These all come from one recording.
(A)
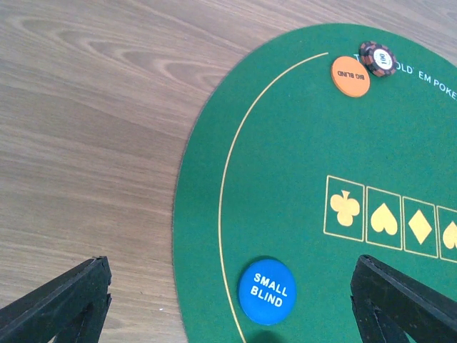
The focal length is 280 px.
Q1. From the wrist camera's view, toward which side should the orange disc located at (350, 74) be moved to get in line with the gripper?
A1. left

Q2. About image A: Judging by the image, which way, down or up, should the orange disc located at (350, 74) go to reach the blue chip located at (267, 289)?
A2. down

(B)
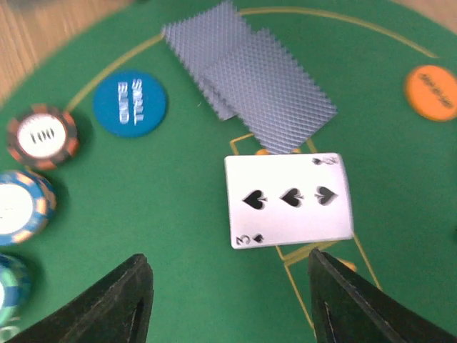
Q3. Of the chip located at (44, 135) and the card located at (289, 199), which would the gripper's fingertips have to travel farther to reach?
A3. chip

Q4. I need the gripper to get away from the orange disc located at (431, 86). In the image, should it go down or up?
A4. down

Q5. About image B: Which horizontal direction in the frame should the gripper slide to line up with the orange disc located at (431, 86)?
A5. right

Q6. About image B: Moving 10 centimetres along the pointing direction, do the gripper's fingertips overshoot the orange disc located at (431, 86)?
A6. no

